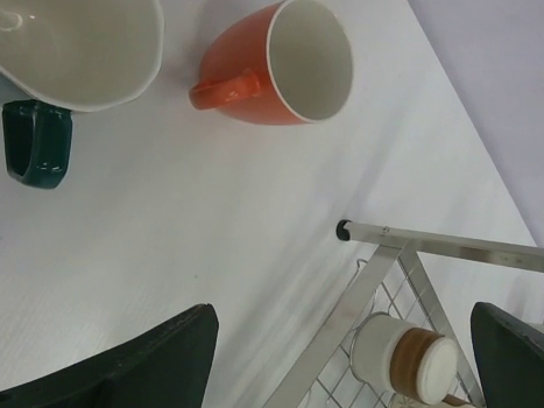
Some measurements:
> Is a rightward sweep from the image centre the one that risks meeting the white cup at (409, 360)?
Yes.
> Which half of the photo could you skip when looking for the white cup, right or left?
Left.
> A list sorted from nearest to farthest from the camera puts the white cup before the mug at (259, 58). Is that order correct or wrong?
Wrong.
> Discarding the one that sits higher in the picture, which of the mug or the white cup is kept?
The white cup.
